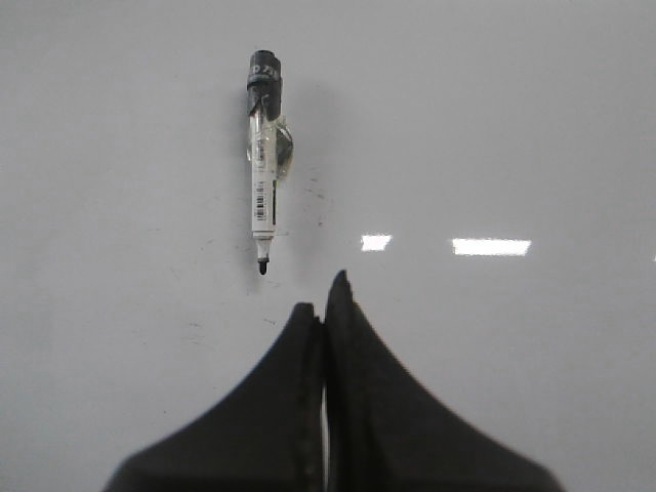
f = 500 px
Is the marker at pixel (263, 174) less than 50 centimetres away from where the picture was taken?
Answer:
yes
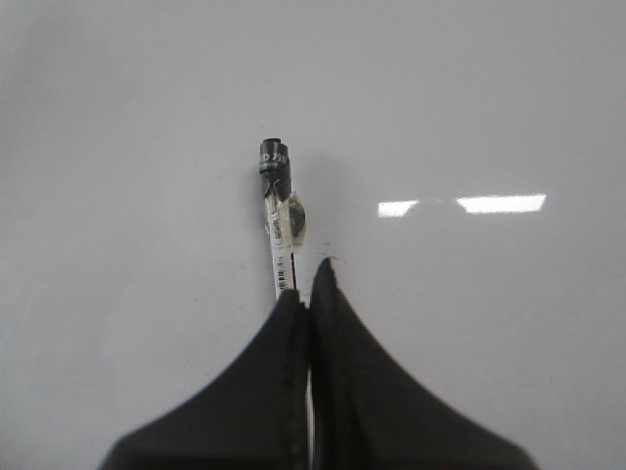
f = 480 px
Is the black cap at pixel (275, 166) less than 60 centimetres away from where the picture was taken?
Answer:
yes
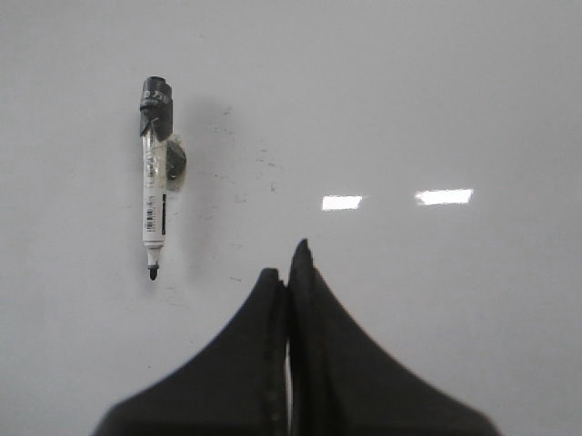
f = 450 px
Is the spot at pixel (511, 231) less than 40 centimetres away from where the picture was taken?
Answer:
yes
